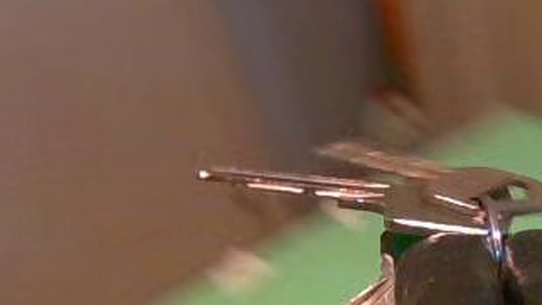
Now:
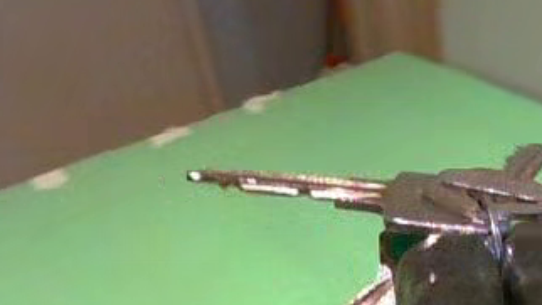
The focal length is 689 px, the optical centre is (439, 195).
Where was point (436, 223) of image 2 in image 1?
moved
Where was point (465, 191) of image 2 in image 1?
moved
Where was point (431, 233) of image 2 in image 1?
moved
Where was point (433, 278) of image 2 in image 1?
on the gripper
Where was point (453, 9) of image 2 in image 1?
out of view
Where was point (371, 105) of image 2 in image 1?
hidden
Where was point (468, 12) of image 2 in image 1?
out of view
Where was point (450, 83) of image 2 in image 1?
out of view
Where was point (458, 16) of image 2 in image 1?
out of view
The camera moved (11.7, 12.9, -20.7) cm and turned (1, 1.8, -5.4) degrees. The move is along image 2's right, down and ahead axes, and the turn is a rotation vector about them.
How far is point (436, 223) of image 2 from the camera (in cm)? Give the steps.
Same point in image 1: it moved, so can't triangulate
Estimated depth ≈ 10.4 cm
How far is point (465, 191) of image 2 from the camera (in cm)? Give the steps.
Same point in image 1: it moved, so can't triangulate
Estimated depth ≈ 11.6 cm
